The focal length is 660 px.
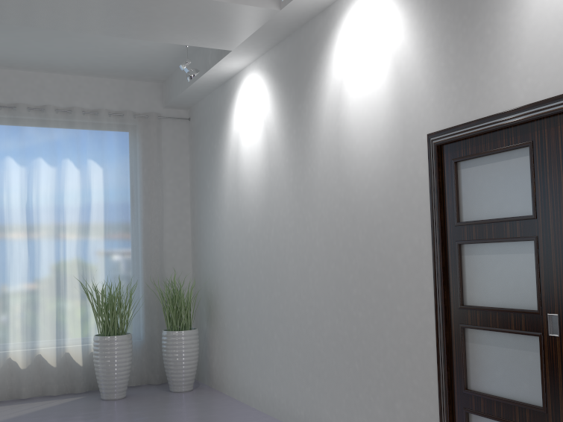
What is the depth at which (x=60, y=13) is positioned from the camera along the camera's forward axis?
15.9ft

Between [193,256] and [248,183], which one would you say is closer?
[248,183]

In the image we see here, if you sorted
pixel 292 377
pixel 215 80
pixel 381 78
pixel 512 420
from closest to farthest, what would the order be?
pixel 512 420, pixel 381 78, pixel 292 377, pixel 215 80

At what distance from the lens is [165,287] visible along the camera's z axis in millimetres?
6963

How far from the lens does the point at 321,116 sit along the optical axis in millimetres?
4945

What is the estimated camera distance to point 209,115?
7.27 metres

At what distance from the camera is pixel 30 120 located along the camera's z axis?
7.18 meters

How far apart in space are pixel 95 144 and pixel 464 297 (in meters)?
5.11

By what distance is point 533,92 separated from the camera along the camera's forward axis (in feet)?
10.1

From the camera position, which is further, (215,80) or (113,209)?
(113,209)

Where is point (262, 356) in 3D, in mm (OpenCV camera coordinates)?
(-175, 1318, 5955)

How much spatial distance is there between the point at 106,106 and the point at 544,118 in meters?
5.63

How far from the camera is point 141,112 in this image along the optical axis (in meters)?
7.76

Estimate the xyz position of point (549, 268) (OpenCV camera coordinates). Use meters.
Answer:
(1.23, 0.26, 3.00)

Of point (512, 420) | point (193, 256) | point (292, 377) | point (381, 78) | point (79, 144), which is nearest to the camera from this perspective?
point (512, 420)

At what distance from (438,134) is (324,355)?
6.56 feet

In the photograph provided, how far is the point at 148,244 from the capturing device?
7.59m

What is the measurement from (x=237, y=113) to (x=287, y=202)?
1.44 meters

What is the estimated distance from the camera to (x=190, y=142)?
25.9ft

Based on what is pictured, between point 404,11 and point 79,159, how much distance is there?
4.48 metres

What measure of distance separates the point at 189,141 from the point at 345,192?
372 cm

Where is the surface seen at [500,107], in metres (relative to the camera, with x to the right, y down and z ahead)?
(1.09, -0.51, 3.26)
